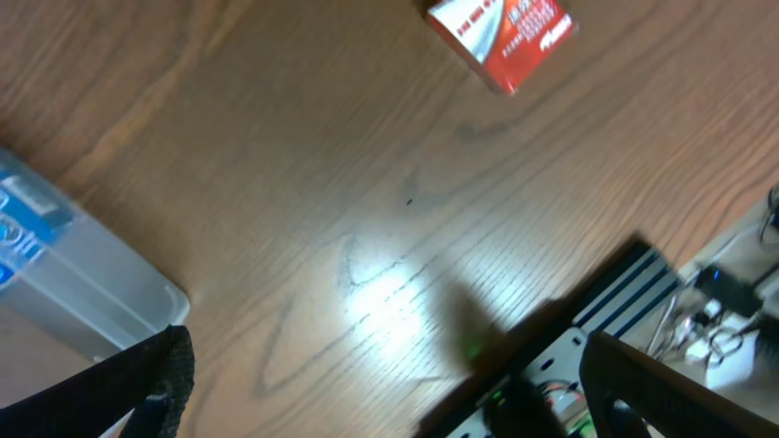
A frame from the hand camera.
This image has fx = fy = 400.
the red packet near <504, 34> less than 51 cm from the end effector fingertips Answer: Yes.
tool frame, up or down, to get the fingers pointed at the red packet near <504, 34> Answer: Up.
